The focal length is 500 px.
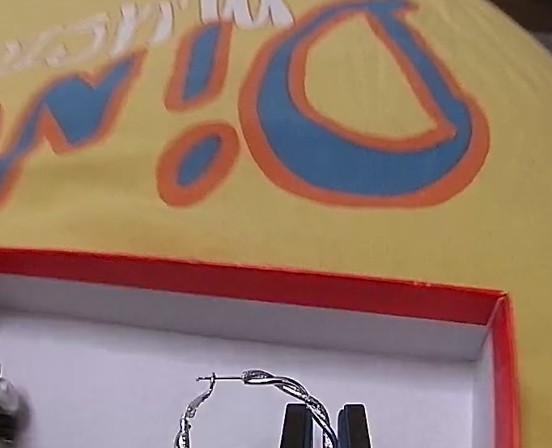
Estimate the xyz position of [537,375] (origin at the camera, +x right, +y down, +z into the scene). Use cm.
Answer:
(8.9, 5.0, 14.8)

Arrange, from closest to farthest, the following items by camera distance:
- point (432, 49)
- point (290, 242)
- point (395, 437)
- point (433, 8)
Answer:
point (395, 437) → point (290, 242) → point (432, 49) → point (433, 8)

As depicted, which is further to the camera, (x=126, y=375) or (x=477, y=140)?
(x=477, y=140)

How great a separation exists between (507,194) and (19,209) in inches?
9.23

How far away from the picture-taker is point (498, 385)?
11.8 cm

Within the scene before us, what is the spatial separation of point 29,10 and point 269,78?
1.197 feet

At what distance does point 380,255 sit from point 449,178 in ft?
0.186

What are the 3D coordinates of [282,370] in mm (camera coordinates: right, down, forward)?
(2, 48, 158)

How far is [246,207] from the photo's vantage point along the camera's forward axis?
20.8 cm

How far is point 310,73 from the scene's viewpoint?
27.8 cm

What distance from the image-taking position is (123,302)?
0.165 meters

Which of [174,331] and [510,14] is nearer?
[174,331]

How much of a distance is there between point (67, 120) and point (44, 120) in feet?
0.070

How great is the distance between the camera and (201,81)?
278 mm

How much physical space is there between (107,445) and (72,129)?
0.583ft

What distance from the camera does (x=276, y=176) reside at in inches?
8.56

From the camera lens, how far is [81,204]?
22.2cm

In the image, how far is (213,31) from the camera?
330 millimetres

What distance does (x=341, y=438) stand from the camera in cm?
10.4

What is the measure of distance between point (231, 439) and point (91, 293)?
70mm

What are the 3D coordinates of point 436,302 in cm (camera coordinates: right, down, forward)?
(4.5, 2.1, 13.4)

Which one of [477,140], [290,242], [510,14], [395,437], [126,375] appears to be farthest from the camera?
[510,14]

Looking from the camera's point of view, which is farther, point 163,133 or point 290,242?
point 163,133
